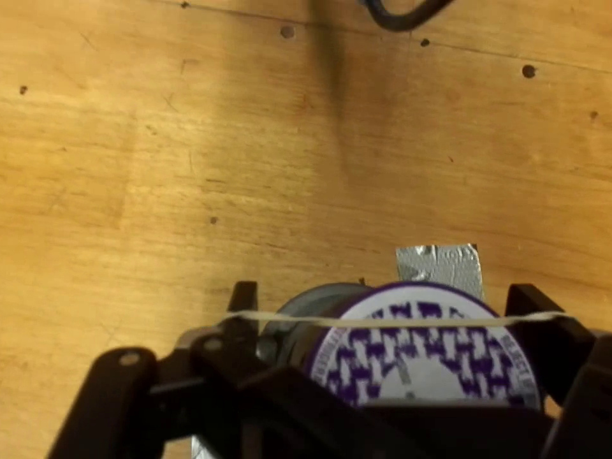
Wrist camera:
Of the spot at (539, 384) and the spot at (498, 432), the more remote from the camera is the spot at (539, 384).
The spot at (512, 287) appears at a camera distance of 160mm.
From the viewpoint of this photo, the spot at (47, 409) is 240mm away.
